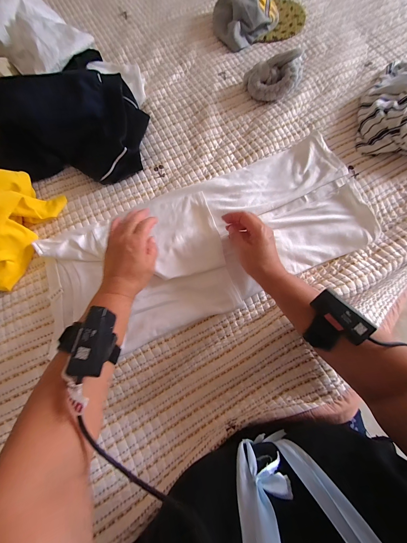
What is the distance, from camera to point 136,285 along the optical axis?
31.8 cm

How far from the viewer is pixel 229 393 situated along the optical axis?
397 millimetres

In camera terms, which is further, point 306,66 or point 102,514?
point 306,66

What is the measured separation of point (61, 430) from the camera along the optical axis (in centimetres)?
21.1

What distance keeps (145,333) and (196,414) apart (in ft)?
0.575

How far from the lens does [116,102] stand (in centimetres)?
43.6

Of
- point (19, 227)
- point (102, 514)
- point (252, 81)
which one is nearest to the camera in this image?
point (102, 514)

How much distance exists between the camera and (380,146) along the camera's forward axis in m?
0.454

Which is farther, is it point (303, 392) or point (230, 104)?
point (230, 104)

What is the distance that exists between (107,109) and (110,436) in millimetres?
592

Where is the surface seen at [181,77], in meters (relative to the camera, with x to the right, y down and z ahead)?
(-0.057, -0.504, 0.578)

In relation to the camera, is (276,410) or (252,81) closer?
(276,410)

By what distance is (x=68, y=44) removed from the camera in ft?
1.647

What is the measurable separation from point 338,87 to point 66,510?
0.859 metres

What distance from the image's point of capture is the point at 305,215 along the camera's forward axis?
43.3cm

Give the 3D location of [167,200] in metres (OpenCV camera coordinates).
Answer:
(-0.071, -0.140, 0.440)

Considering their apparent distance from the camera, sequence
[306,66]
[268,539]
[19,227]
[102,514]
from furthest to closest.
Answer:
1. [306,66]
2. [19,227]
3. [102,514]
4. [268,539]

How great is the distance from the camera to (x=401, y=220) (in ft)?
1.452

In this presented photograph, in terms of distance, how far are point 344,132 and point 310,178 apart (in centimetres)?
17.6

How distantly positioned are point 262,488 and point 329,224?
415 mm

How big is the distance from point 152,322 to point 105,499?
0.863 feet

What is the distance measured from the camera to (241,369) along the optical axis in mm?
390

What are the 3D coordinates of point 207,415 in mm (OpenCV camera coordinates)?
(7, 254, 393)
